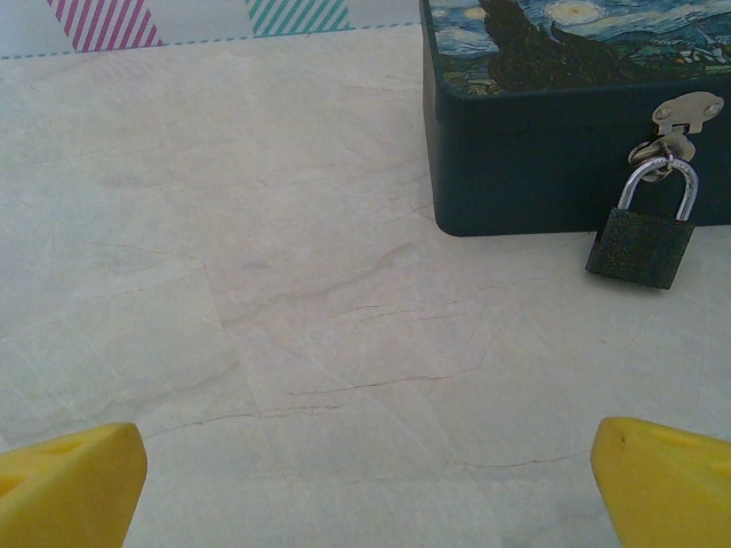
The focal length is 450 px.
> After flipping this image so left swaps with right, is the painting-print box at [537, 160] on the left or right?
left
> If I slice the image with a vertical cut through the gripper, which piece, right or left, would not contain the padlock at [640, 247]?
left
